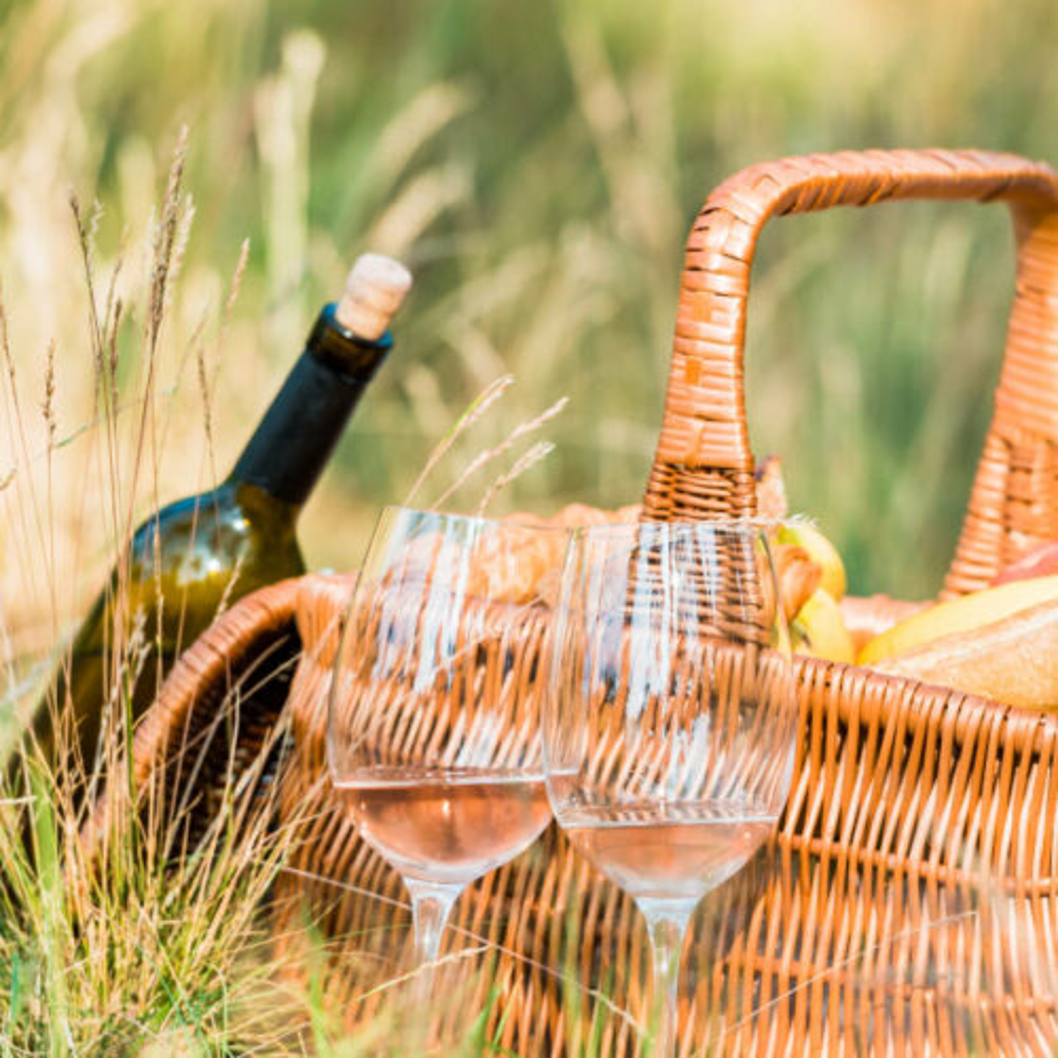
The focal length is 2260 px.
**Question:** Guess how far the wine bottle at pixel x=219, y=530 is from the lens. Measure in mm. Just the number.
**Answer:** 947

**Question:** Between the bottle neck and the wine glass at pixel x=667, y=716, which is further from where the shot was taken?
**Answer:** bottle neck

**Question:** how wide would u say the wine glass at pixel x=667, y=716 is
Measure in mm. Just the number.
**Answer:** 74

**Question:** How far is the wine bottle at pixel x=219, y=530 to the bottle neck at pixel x=309, y=411? Measure in mm. Just the number.
**Answer:** 66

**Question:** 50 mm wide hole, the bottle neck pass or not
True or false?
**Answer:** true

**Question:** Can you estimate how wide the bottle cork actually is? Measure in mm. Just the number.
**Answer:** 23

